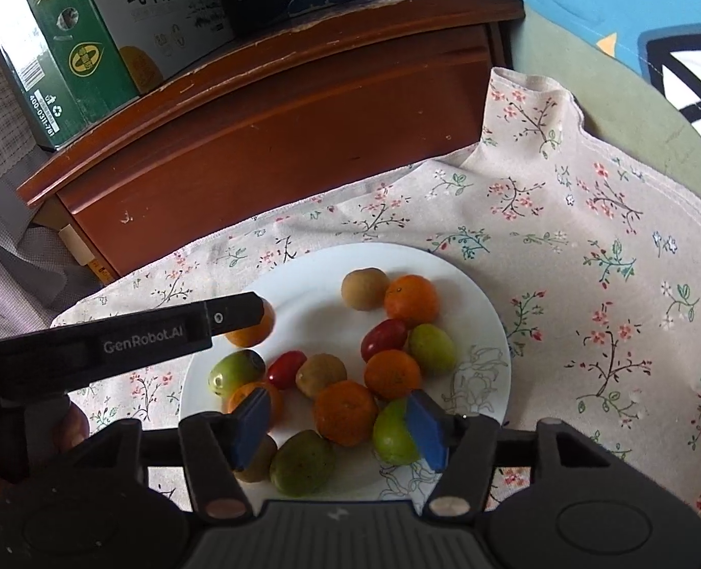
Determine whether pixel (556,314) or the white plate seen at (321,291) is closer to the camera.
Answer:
Pixel (556,314)
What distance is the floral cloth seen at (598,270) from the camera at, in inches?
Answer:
Roughly 8.6 in
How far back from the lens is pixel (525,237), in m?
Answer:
Roughly 0.252 m
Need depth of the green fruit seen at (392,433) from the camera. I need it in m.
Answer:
Roughly 0.163 m
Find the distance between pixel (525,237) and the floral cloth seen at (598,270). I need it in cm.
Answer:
Roughly 5.9 cm
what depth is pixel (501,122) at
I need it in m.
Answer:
Roughly 0.272 m
